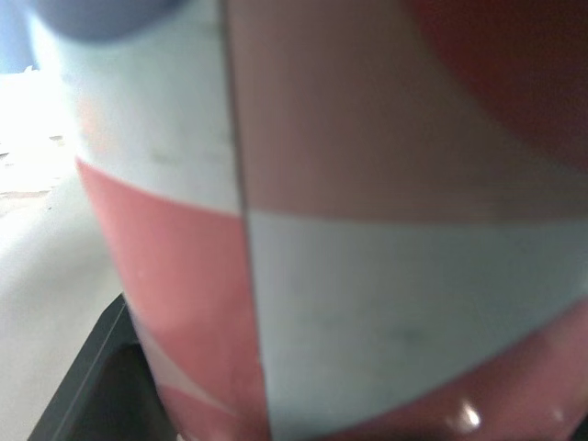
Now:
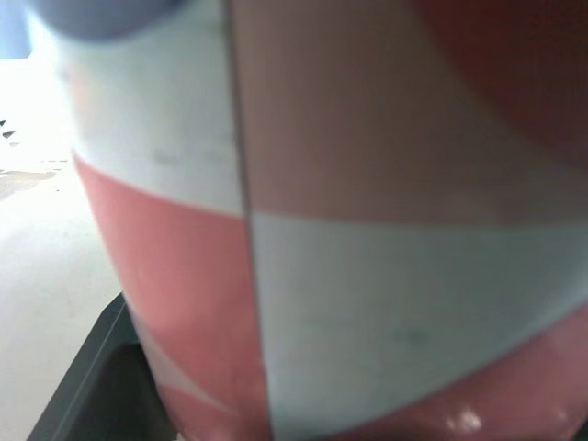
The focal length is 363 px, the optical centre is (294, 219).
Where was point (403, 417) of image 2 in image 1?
on the gripper
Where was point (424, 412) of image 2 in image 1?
on the gripper
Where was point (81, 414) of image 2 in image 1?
on the gripper
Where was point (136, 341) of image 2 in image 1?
on the gripper
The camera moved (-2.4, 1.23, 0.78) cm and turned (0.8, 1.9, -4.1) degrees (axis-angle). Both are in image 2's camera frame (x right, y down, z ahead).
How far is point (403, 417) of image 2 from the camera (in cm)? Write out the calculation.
In image 1: it moves with the camera, so can't triangulate
Estimated depth: about 5.1 cm
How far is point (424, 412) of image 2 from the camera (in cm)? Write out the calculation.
In image 1: it moves with the camera, so can't triangulate
Estimated depth: about 5.0 cm
